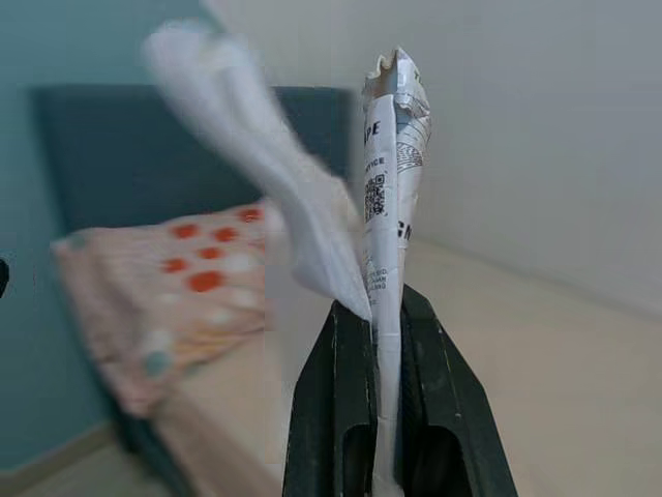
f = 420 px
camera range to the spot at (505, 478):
2.4 in
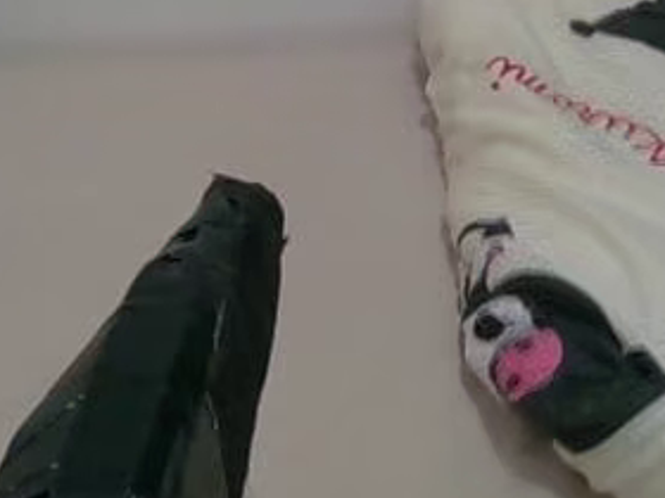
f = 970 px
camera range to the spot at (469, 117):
25.5 in
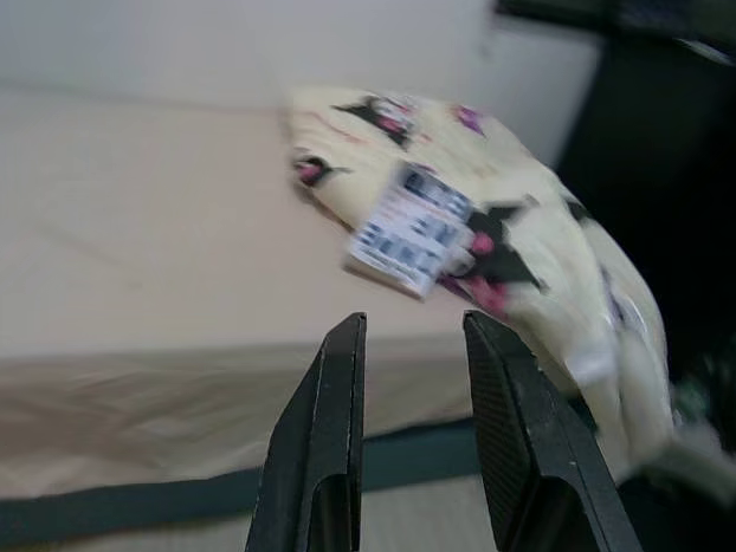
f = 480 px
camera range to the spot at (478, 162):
43.6 in
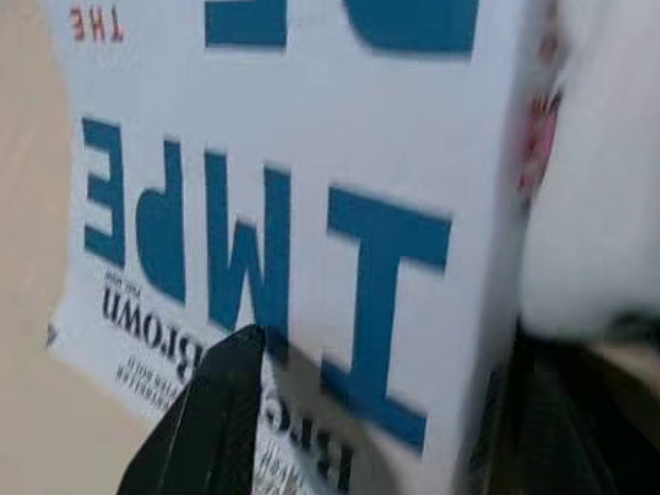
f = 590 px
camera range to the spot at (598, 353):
3.3 in
